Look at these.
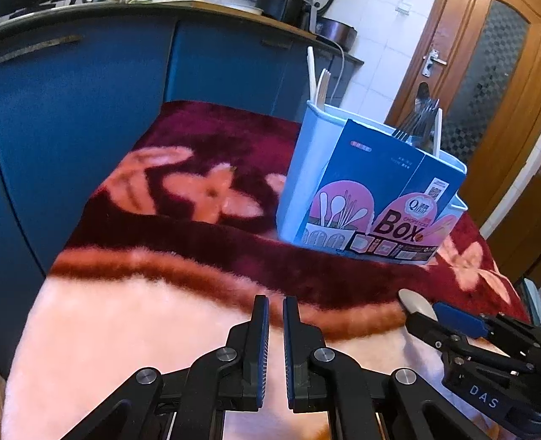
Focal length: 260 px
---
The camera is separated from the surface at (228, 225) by 243 millimeters.
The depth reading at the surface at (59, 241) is 437 millimeters.
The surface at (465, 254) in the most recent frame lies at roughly 324 millimeters from the camera.
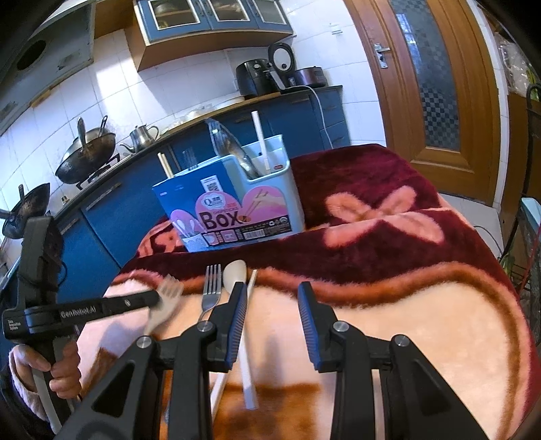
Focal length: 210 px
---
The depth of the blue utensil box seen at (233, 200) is 237 millimeters.
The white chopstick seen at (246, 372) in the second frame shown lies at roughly 129 millimeters from the camera.
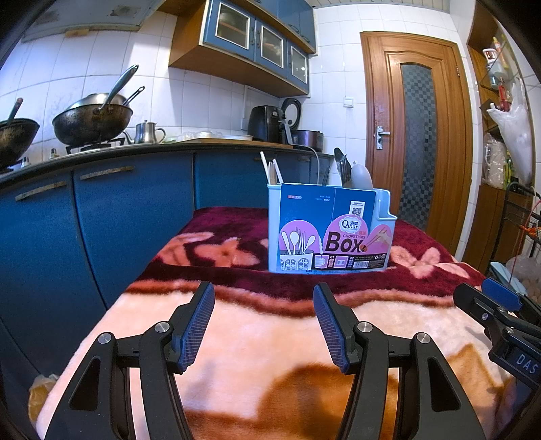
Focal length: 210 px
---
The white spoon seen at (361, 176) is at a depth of 251 millimeters.
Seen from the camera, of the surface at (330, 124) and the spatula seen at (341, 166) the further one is the surface at (330, 124).
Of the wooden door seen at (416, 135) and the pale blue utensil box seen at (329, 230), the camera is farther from the wooden door.
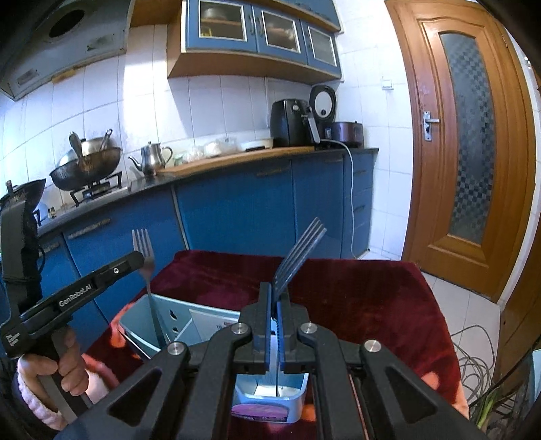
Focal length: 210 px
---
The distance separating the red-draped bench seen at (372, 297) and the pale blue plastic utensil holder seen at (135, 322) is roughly 350 millimeters.
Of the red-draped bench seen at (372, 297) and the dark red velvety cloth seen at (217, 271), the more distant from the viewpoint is the dark red velvety cloth.
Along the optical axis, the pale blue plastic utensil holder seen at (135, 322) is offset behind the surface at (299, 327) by 103 millimeters.
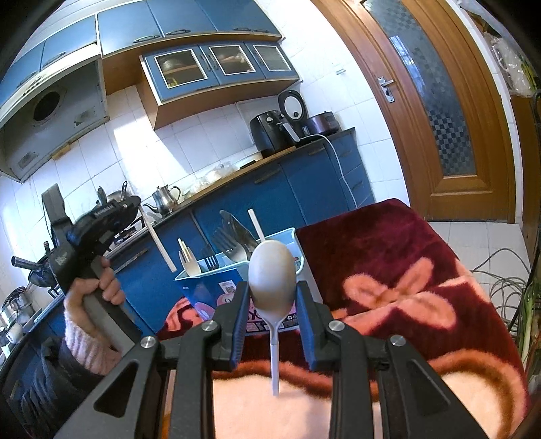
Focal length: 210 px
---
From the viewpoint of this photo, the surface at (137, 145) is 972 millimeters away.
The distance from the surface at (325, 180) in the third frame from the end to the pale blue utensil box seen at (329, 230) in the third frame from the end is 1404 millimeters.
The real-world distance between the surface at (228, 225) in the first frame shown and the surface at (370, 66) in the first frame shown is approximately 1505 millimeters.
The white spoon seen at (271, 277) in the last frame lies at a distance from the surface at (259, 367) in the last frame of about 169 millimeters.
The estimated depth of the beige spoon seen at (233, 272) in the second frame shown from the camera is 222 millimeters.
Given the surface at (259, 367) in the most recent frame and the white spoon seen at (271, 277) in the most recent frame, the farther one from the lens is the surface at (259, 367) in the most recent frame.
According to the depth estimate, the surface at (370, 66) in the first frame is 1259 millimeters from the camera.
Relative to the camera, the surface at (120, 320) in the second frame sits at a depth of 221 millimeters.
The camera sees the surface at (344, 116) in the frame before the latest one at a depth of 1264 millimeters.
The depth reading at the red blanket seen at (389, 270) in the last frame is 265 millimeters.
